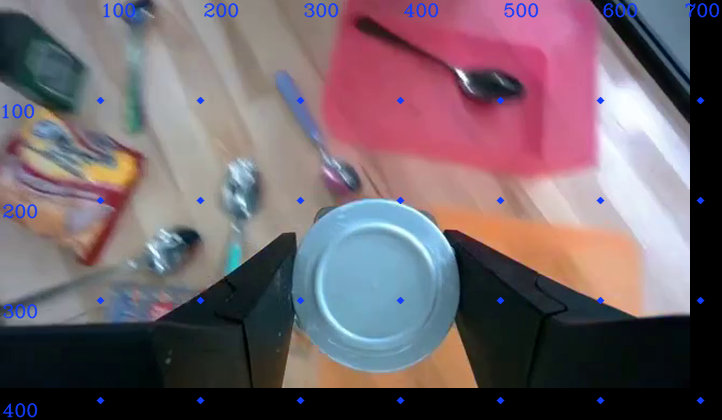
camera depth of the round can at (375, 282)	0.090 m
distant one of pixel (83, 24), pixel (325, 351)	pixel (83, 24)
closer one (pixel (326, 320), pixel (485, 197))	pixel (326, 320)
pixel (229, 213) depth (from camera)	0.350 m
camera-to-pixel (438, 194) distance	0.365 m
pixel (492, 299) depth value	0.075 m
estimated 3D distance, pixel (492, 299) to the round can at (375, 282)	0.028 m
